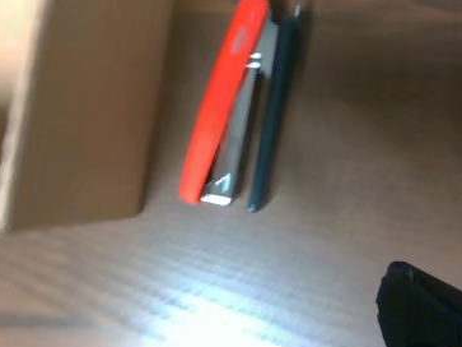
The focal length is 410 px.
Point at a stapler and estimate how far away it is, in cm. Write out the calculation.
Position in the image: (220, 139)
Edges: (206, 93), (252, 106)
Span in pixels = sqrt((252 - 206)^2 + (106 - 93)^2) = 48 px
Actual span: about 2.3 cm
Depth = focal length * actual span / span in pixels = 410 * 2.3 / 48 = 19.6 cm
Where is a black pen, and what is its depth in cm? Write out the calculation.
Position in the image: (290, 26)
Edges: (257, 211), (293, 15)
Span in pixels = sqrt((293 - 257)^2 + (211 - 15)^2) = 199 px
Actual span: about 9.5 cm
Depth = focal length * actual span / span in pixels = 410 * 9.5 / 199 = 19.6 cm
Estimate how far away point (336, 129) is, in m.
0.193
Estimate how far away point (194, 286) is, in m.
0.211
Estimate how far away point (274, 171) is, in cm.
20.2
